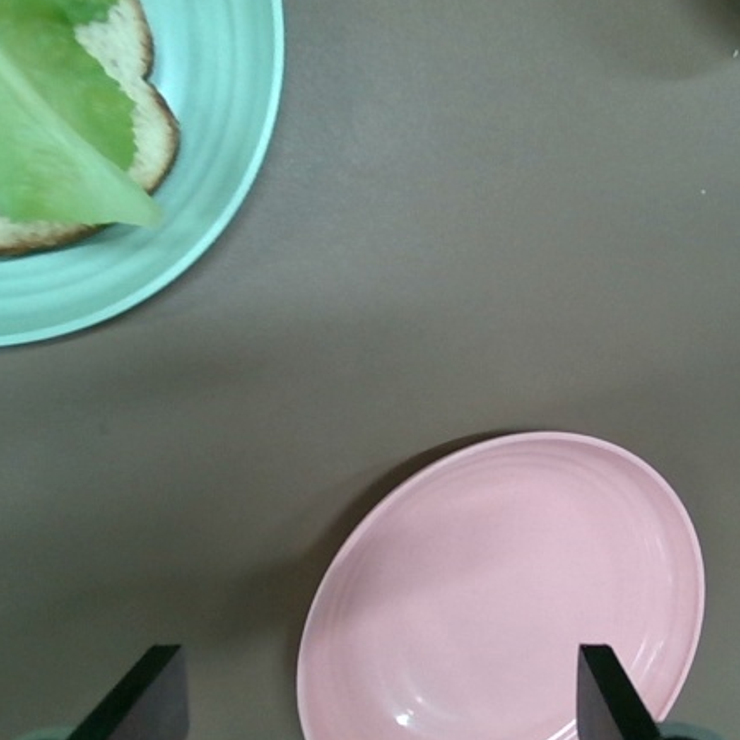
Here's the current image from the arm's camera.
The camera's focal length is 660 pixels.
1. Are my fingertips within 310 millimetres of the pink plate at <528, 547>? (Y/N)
Y
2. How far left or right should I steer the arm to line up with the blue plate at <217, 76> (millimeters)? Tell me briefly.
60 millimetres left, more or less.
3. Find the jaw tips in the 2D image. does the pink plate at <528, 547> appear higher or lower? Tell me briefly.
In the 2D image, the pink plate at <528, 547> appears higher than the jaw tips.
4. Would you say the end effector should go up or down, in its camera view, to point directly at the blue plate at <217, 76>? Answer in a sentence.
Move up in the image.
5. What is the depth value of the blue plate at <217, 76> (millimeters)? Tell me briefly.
223 millimetres from the camera.
